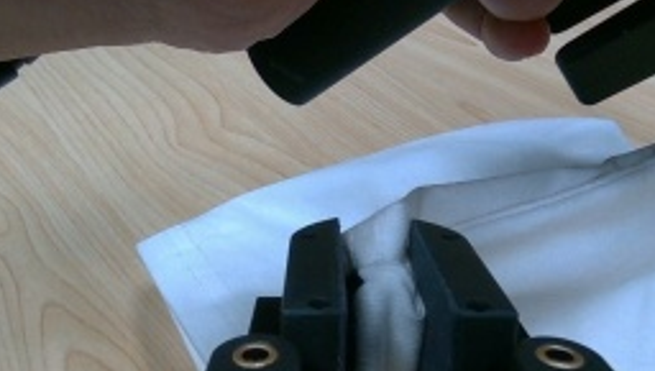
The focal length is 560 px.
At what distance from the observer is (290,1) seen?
0.074m

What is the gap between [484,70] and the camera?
32.8cm

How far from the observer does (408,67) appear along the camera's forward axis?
33.6 cm

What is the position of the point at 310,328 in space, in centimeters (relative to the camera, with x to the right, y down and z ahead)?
(-0.3, 2.5, 9.3)

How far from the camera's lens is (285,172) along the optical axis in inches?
10.67

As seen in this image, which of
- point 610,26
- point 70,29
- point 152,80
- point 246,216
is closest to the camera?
point 70,29

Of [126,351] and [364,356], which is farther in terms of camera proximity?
[126,351]

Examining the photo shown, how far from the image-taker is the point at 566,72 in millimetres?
97

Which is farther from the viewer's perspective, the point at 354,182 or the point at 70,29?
the point at 354,182

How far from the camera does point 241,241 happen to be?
0.232m

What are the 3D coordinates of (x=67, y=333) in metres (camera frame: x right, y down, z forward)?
(-0.099, 0.057, 0.206)

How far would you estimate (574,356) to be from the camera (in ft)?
0.287

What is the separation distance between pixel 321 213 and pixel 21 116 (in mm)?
198

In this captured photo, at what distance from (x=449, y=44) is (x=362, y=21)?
275 mm

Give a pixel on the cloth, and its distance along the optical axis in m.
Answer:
[382,308], 0.111 m

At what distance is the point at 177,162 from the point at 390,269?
0.188 m

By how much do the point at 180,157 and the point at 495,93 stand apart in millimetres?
173

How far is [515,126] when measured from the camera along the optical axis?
0.282 metres
